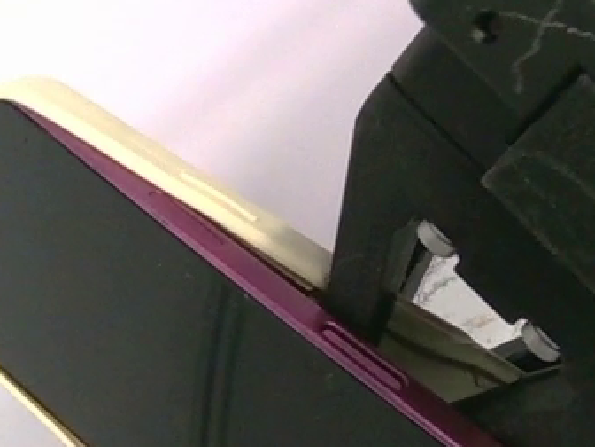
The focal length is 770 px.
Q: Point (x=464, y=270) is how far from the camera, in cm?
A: 10.8 cm from the camera.
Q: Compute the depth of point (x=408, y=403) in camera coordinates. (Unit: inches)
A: That's 4.8 in.
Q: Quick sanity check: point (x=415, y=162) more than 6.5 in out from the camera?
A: Nope.
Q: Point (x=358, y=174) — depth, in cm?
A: I'd say 11.4 cm.
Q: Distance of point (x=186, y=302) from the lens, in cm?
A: 14.1 cm, roughly.
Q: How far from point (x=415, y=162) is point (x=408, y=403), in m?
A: That's roughly 0.041 m.
